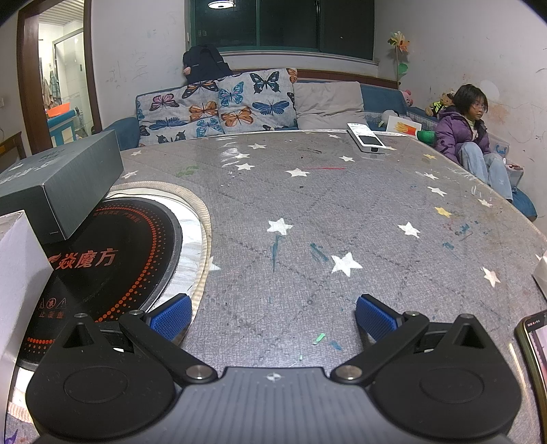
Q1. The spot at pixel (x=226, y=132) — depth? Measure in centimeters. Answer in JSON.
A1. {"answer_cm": 156.2}

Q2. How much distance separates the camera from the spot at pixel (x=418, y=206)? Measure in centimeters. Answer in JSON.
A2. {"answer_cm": 25.8}

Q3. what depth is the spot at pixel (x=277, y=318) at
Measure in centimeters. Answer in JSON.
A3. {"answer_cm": 15.0}

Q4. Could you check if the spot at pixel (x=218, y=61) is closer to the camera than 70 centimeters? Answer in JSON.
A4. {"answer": false}

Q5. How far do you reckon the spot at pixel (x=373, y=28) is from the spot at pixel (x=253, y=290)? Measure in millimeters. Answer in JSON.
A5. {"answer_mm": 3356}

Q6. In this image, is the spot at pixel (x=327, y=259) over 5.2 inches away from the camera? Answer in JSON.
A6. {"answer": true}

